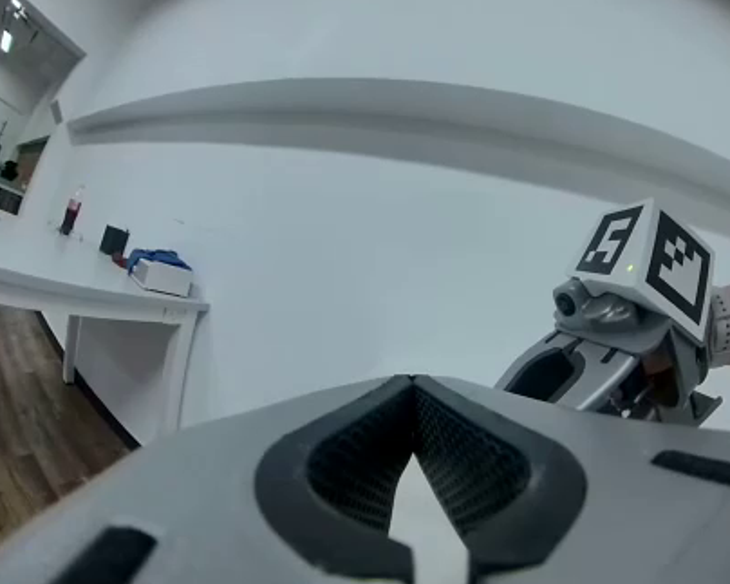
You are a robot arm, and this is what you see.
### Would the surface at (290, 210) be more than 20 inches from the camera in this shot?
Yes.

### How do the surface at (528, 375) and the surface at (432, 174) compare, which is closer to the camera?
The surface at (528, 375).

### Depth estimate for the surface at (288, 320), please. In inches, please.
30.5 inches.

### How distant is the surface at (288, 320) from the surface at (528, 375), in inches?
26.8 inches.

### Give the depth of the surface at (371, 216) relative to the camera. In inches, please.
29.5 inches.

